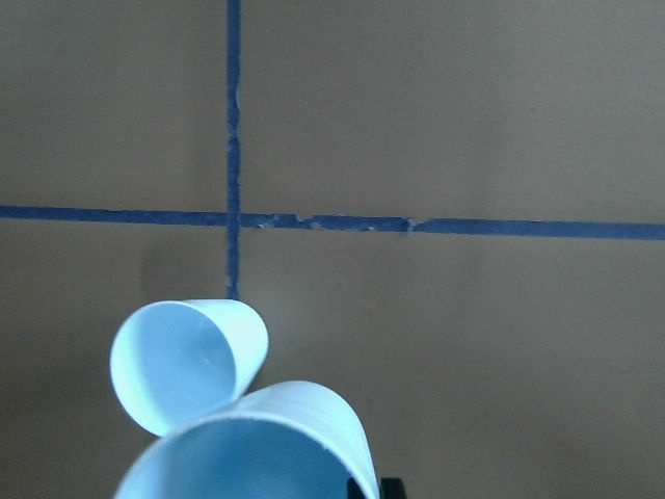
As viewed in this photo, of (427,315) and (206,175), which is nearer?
(427,315)

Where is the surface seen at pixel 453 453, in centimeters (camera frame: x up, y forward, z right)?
(-13.7, 32.0, 8.0)

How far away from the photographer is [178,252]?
0.353 meters

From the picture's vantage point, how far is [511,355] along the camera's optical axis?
31.1cm

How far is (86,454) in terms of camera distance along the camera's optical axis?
374 millimetres

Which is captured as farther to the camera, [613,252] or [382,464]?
[382,464]

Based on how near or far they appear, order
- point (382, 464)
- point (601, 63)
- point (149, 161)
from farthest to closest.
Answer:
point (149, 161) > point (382, 464) > point (601, 63)

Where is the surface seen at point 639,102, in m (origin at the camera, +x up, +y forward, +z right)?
(0.089, 0.292, 0.186)

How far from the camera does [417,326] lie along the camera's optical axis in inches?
12.68

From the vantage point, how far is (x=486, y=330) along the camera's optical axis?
1.028 ft

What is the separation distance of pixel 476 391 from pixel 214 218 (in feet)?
0.708

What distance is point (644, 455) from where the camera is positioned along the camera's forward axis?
298 mm

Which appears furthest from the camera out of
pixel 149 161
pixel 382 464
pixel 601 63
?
pixel 149 161

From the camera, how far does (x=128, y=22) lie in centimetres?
35.5

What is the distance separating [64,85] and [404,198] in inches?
10.72

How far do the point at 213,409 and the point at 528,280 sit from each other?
214 mm

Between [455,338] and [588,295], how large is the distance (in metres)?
0.086

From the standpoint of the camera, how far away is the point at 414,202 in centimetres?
31.9

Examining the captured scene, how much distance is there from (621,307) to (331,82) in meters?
0.236

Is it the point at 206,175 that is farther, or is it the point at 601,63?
the point at 206,175

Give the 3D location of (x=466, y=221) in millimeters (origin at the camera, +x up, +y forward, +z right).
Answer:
(17, 314, 86)

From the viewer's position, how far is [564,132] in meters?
0.301

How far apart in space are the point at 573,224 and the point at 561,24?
0.125 m
